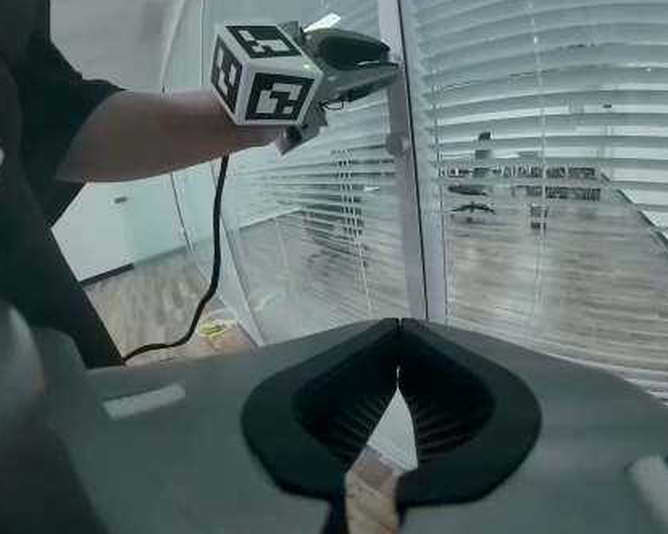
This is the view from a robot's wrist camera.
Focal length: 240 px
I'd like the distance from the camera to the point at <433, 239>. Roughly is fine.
238 mm
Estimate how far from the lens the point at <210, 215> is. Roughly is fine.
1033 mm
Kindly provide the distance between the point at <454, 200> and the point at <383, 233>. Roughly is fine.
106 mm
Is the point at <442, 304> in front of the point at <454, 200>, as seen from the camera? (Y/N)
N
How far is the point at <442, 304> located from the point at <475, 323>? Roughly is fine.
42 mm
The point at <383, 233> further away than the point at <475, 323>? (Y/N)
Y
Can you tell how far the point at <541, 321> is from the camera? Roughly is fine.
181 mm
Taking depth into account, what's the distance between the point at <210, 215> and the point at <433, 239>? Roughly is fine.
1032 mm
